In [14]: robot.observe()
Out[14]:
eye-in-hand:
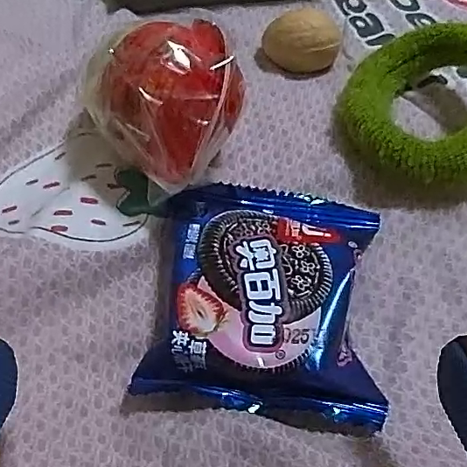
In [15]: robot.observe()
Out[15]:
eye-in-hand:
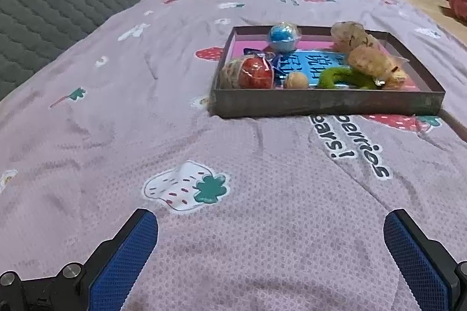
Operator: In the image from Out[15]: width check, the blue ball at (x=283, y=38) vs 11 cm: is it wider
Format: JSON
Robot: {"value": false}
